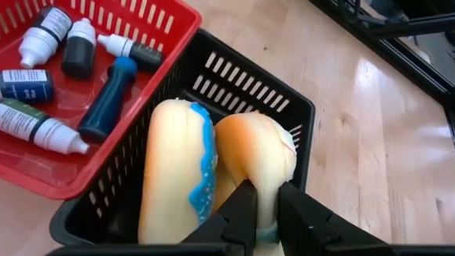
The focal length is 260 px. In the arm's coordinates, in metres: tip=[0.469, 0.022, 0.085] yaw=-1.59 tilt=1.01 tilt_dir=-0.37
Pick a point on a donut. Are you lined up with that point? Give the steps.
Donut: pixel (250, 170)
Going straight down, the gripper lands at: (263, 188)
Gap right in the picture: about -0.011 m
Gap up in the picture: about 0.002 m
Picture right, in the arm's axes = (cos(yaw), sin(yaw)) = (cos(-1.59), sin(-1.59)) = (-0.019, -1.000)
Picture up, in the arm's axes = (-sin(yaw), cos(yaw)) = (1.000, -0.019)
Move = gap right * picture right + gap up * picture up = -0.011 * (-0.019, -1.000) + 0.002 * (1.000, -0.019) = (0.002, 0.011) m
Target = tip + move = (0.469, 0.022) + (0.002, 0.011) = (0.471, 0.033) m
Length of the move = sqrt(0.002^2 + 0.011^2) = 0.011 m
Lined up (within 0.02 m)? 0.011 < 0.02, so yes
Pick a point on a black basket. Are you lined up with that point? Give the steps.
Black basket: pixel (246, 87)
Going straight down, the gripper lands at: (263, 188)
Gap right in the picture: about 0.016 m, ignoring height (the point only appears left of the landing spot because of the viewpoint)
Gap up in the picture: about 0.103 m
Picture right, in the arm's axes = (cos(yaw), sin(yaw)) = (cos(-1.59), sin(-1.59)) = (-0.019, -1.000)
Picture up, in the arm's axes = (-sin(yaw), cos(yaw)) = (1.000, -0.019)
Move = gap right * picture right + gap up * picture up = 0.016 * (-0.019, -1.000) + 0.103 * (1.000, -0.019) = (0.103, -0.018) m
Target = tip + move = (0.469, 0.022) + (0.103, -0.018) = (0.572, 0.004) m
Length of the move = sqrt(0.103^2 + (-0.018)^2) = 0.105 m
Lined up (within 0.02 m)? 0.105 >= 0.02, so no
